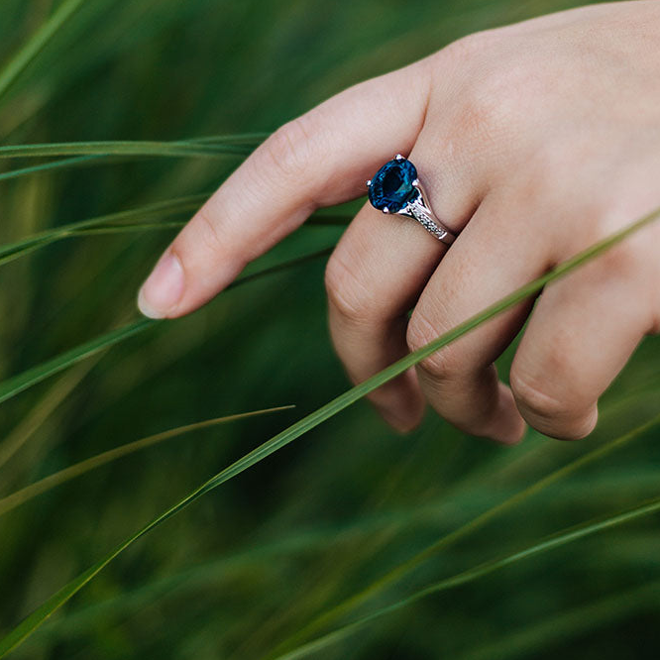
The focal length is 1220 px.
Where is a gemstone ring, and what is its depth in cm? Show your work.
Location: (404, 196)
Edges: (379, 168), (451, 242)
Size in the image = sqrt((451 - 379)^2 + (242 - 168)^2) = 103 px
Actual size ≈ 2.0 cm
Distance = focal length * actual size / size in the image = 1220 * 2.0 / 103 = 23.7 cm
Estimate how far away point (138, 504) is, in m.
0.311
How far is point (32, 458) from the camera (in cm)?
28.6
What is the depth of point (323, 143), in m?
0.243
